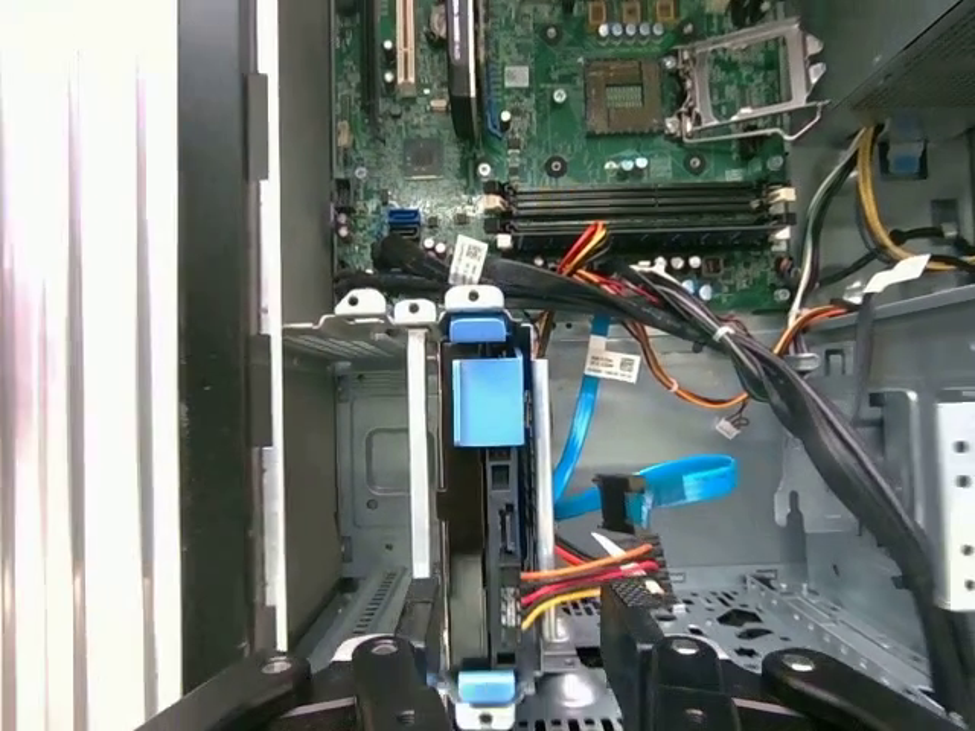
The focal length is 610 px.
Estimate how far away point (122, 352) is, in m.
0.340
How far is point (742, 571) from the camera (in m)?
0.328
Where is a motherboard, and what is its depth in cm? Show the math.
Location: (506, 122)
Edges: (335, 156), (785, 156)
Apparent span = 785 - 335 = 450 px
True span ≈ 24.2 cm
Distance = focal length * true span / apparent span = 610 * 24.2 / 450 = 32.8 cm
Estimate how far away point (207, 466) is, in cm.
16.3
